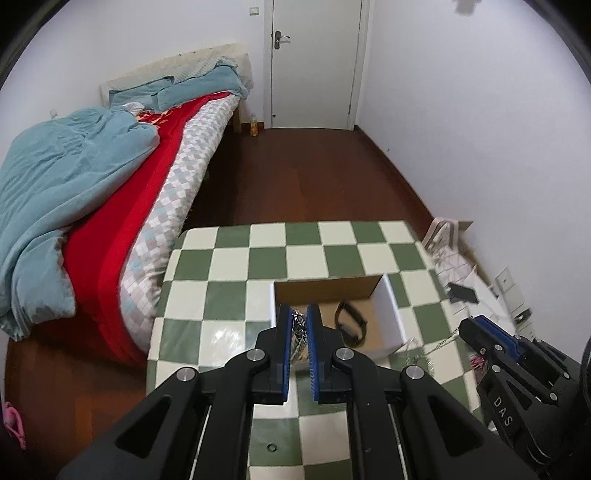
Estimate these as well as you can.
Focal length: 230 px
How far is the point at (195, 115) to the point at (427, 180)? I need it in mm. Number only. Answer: 1389
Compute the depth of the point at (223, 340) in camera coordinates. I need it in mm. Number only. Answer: 324
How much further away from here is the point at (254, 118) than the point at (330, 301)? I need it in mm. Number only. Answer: 1537
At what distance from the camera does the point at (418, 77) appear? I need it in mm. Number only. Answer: 939
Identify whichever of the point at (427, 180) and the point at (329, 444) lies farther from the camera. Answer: point at (427, 180)
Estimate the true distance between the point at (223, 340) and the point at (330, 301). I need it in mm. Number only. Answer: 190
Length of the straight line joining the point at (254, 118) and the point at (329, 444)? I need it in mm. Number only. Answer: 2345
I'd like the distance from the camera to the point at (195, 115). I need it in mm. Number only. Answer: 1005
